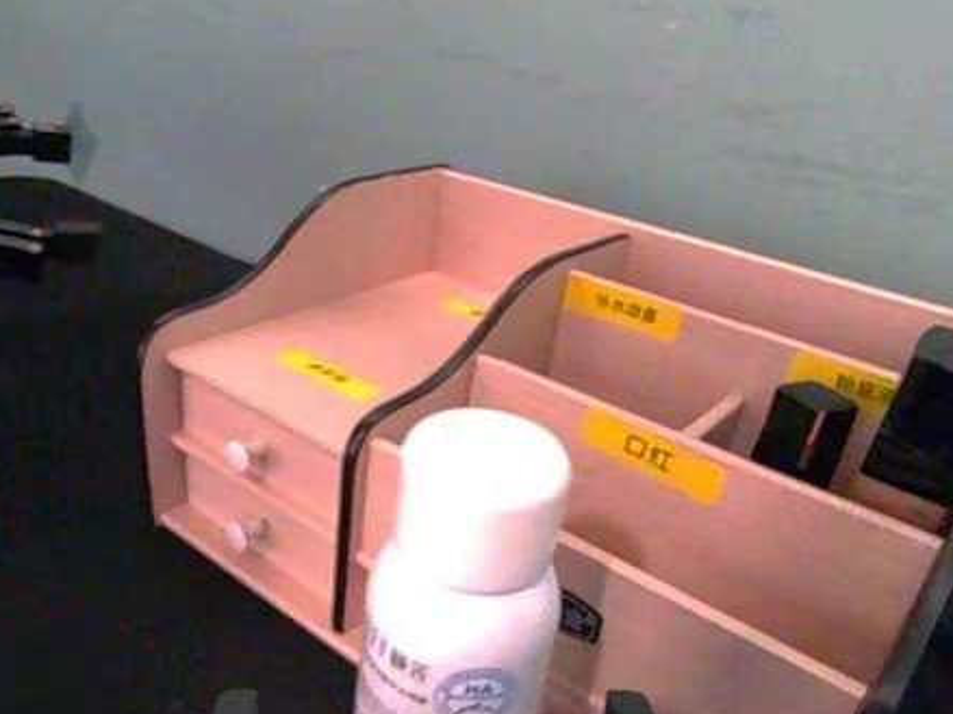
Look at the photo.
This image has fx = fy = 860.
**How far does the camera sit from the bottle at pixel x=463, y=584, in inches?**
6.8 in.

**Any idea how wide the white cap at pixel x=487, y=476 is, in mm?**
32 mm.

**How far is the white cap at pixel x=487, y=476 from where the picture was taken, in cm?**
16.7 cm.

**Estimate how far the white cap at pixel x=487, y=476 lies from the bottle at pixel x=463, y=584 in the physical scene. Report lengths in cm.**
2.3 cm.

